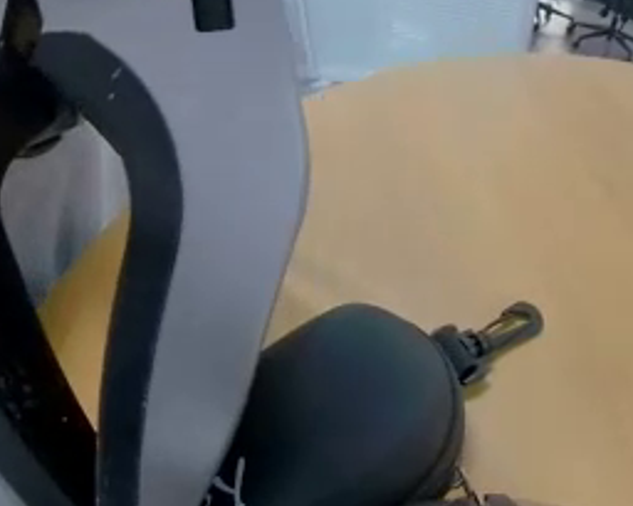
I want to know how far the small clip at (495,331) is from the spot at pixel (273,329). I need it in meters. Use a full sentence.

The vector from the small clip at (495,331) to the spot at pixel (273,329) has a length of 0.101 meters.

Looking at this photo, is the spot at pixel (379,1) farther from the camera than the small clip at (495,331)? Reply YES or NO.

YES.

What's the z-distance of the spot at pixel (550,307) from the camera in meters? Use a full sentence.

The camera is separated from the spot at pixel (550,307) by 0.146 meters.

For this image, determine the depth of the spot at pixel (283,72). I need it in meters. Use a full sentence.

The estimated depth of the spot at pixel (283,72) from the camera is 0.065 meters.

Which of the spot at pixel (518,193) or the spot at pixel (149,477) is the shorter distance from the camera? Use a full sentence.

Of the spot at pixel (518,193) and the spot at pixel (149,477), the shallower in depth is the spot at pixel (149,477).

How far away does the spot at pixel (273,329) sit from the point where this was shot in meters? Use a full sentence.

From the lens, the spot at pixel (273,329) is about 0.179 meters away.

